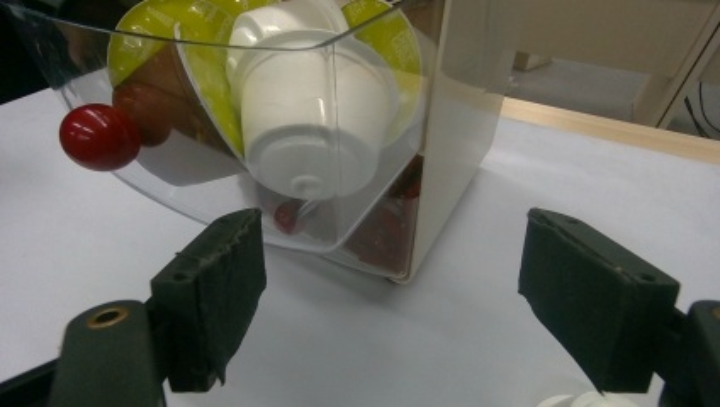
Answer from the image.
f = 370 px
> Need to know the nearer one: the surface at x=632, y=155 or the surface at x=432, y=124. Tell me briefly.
The surface at x=432, y=124 is closer.
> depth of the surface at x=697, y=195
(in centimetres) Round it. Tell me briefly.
Roughly 28 centimeters.
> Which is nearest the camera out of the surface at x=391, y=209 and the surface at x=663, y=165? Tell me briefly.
Should be the surface at x=391, y=209.
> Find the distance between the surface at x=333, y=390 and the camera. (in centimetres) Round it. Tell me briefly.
Approximately 18 centimeters.
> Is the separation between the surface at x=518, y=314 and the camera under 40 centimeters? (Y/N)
Y.
